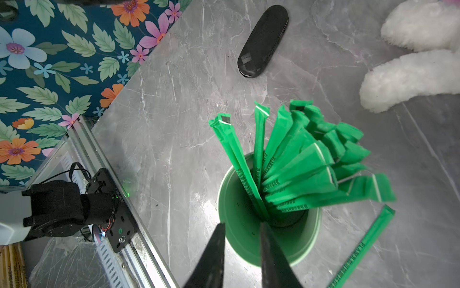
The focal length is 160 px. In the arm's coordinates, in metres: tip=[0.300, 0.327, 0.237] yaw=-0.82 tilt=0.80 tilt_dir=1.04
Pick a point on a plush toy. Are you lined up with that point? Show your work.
Plush toy: at (420, 27)
Spot straight below the gripper: (272, 204)
Gap right in the image ~ 0.238 m
Gap up in the image ~ 0.242 m
Image right, in the arm's axes = (cos(yaw), sin(yaw)) = (cos(-0.82), sin(-0.82)) = (0.682, -0.731)
Image up, in the arm's axes = (-sin(yaw), cos(yaw)) = (0.731, 0.682)
Move = gap right * image right + gap up * image up = 0.238 * (0.682, -0.731) + 0.242 * (0.731, 0.682) = (0.339, -0.009) m
Target = tip + move = (0.300, 0.327) + (0.339, -0.009) = (0.639, 0.318) m
Distance to move = sqrt(0.339**2 + (-0.009)**2) = 0.339 m
Lined up (within 0.02 m)? 0.339 >= 0.02, so no
